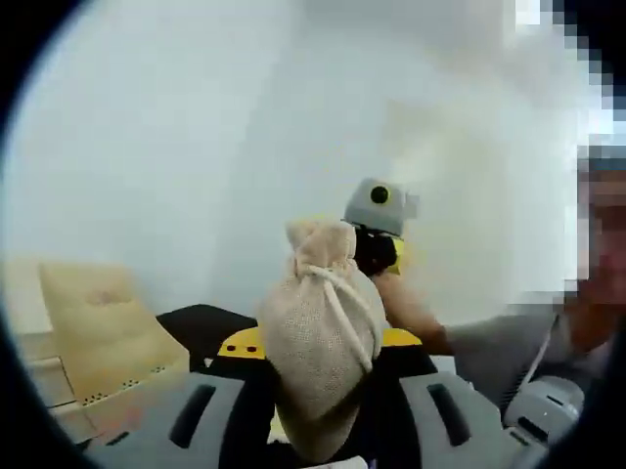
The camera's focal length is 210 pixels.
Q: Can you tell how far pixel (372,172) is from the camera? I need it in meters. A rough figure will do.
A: Approximately 0.62 meters
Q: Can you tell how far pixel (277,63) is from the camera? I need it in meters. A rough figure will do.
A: Approximately 0.69 meters
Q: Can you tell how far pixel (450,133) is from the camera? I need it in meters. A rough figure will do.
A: Approximately 0.60 meters
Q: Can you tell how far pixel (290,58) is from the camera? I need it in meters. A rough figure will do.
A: Approximately 0.69 meters
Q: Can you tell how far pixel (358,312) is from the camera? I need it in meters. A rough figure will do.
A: Approximately 0.08 meters
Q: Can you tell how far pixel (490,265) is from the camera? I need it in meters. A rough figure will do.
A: Approximately 0.56 meters
